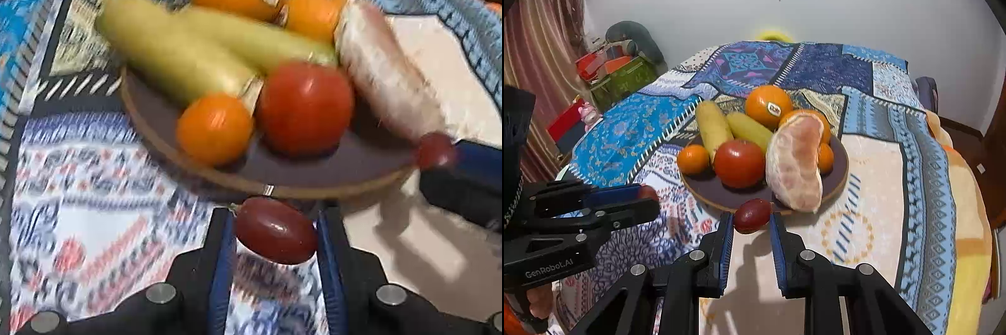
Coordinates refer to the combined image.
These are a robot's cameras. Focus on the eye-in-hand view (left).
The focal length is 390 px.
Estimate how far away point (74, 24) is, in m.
0.247
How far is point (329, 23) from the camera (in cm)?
24.5
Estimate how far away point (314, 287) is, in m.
0.171
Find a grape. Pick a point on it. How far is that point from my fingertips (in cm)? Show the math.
Where the fingertips would meet: at (278, 223), depth ≈ 13.1 cm
Grape: at (276, 230), depth ≈ 11.3 cm
Ahead = object depth - fingertip depth = 11.3 - 13.1 = -1.8 cm
Right of the fingertips ≈ 0.0 cm
Down from the fingertips ≈ -0.2 cm
Total distance = √(ahead² + right² + down²) = √((-1.8)² + 0.0² + (-0.2)²) = 1.8 cm
